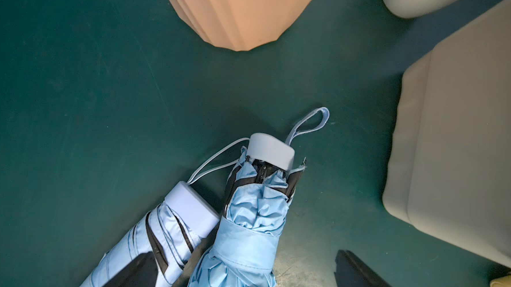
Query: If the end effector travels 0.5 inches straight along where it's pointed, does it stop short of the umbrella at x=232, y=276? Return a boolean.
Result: true
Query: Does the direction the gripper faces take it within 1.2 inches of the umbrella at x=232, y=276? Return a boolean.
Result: false
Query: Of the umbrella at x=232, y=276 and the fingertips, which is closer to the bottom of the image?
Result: the umbrella at x=232, y=276
